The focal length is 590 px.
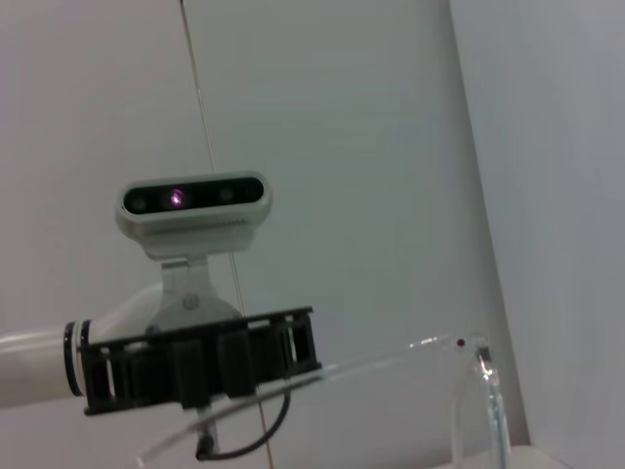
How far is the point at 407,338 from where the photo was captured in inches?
32.99

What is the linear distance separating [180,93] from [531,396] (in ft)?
2.04

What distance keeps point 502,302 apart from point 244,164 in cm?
41.5

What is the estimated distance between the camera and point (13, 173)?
755 millimetres

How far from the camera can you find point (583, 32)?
0.56 metres

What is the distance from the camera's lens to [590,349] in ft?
2.16

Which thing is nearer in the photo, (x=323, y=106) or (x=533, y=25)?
(x=533, y=25)

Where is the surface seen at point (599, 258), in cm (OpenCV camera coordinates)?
(28.5, 2.3, 60.8)

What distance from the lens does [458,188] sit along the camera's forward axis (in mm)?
835

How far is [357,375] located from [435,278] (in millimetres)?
174

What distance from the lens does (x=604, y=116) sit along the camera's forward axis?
0.56 metres

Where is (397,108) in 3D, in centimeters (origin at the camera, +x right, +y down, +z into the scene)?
(10.9, -17.6, 82.0)

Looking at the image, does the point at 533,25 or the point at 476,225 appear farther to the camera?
the point at 476,225

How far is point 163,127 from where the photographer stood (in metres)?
0.78

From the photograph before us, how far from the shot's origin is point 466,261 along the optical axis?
0.84 meters

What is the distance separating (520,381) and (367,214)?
322 millimetres

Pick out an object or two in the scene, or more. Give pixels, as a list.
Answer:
- glasses [482, 391]
